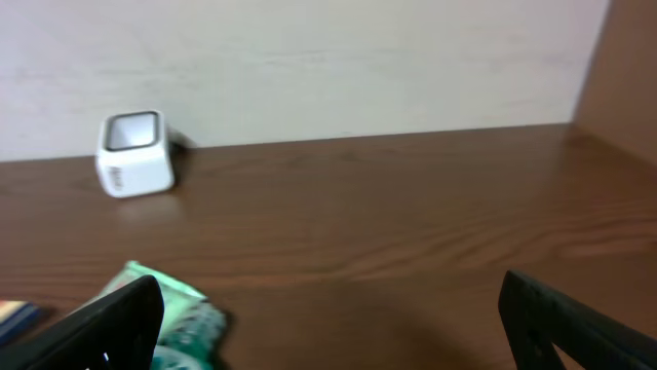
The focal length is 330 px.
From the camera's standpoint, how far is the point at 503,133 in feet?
2.040

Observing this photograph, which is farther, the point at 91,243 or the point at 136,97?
the point at 136,97

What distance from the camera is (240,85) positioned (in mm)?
550

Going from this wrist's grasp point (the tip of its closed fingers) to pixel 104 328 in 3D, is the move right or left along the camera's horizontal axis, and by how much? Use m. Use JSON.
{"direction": "left", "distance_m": 0.047}

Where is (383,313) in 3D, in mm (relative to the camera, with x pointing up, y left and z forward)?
(-113, -50, 289)

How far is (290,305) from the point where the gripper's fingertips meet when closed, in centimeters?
22.1

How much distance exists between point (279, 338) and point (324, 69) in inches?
16.65

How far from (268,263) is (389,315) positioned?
13.2 cm

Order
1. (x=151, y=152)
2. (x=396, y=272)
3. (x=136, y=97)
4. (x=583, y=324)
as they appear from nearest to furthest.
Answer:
1. (x=583, y=324)
2. (x=396, y=272)
3. (x=151, y=152)
4. (x=136, y=97)

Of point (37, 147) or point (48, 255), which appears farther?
point (37, 147)

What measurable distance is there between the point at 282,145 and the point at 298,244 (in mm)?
267

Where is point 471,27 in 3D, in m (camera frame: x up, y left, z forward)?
(0.259, -0.242, 0.549)

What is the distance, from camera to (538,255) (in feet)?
1.131

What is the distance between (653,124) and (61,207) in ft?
2.861

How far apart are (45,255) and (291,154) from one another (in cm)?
34.6

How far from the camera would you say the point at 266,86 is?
55.5 centimetres

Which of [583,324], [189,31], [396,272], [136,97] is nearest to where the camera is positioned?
[583,324]

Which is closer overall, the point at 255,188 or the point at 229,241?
the point at 229,241

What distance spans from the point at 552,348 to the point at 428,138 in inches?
22.09

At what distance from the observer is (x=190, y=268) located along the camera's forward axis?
343 mm

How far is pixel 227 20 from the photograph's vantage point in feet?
1.641

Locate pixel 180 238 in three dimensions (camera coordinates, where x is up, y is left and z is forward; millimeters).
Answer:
(-64, 168, 384)

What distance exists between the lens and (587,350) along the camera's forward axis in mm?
65

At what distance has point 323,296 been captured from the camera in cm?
30.8

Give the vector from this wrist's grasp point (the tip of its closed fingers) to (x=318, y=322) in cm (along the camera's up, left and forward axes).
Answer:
(-8.4, 0.6, 19.0)

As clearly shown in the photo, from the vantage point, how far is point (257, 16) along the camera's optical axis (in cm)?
50.1

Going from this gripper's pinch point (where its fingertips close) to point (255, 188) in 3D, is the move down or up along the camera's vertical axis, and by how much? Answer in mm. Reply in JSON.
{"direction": "up", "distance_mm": 28}
